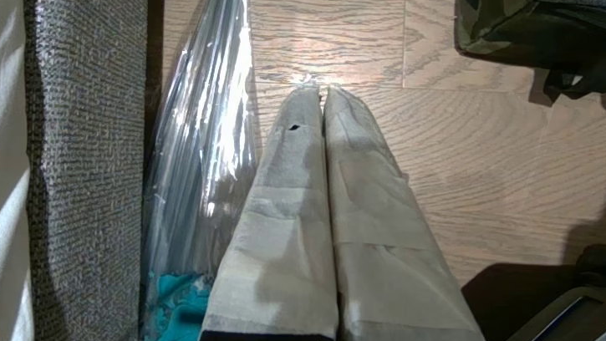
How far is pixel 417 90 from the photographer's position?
59.8 cm

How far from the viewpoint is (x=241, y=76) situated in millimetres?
569

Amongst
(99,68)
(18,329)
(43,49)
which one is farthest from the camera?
(99,68)

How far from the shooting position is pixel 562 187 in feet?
2.00

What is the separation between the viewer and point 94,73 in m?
0.34

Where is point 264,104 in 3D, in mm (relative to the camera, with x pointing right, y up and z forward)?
(-44, 73, 593)

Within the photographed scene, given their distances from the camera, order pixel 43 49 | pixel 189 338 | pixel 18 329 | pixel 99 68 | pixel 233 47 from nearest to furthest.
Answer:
pixel 18 329, pixel 43 49, pixel 99 68, pixel 189 338, pixel 233 47

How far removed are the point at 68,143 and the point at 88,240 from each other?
2.80 inches

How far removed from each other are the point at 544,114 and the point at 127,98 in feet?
1.47

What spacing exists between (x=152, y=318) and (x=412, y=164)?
0.32 metres

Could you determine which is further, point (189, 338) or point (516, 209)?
point (516, 209)

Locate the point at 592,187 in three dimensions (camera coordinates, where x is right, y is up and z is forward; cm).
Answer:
(31.8, -1.8, 61.2)

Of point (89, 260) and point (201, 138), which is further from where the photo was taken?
point (201, 138)

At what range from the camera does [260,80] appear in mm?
592

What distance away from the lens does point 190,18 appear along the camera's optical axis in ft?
1.92

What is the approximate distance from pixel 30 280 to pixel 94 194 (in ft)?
0.29

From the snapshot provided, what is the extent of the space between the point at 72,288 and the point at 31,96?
0.12m

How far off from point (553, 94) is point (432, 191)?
170 millimetres

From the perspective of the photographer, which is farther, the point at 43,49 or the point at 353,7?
the point at 353,7

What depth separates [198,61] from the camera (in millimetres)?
562

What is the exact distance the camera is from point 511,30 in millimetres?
497

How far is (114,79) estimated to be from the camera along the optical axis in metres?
0.38

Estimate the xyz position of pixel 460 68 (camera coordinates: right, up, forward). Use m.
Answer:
(0.174, 0.113, 0.599)
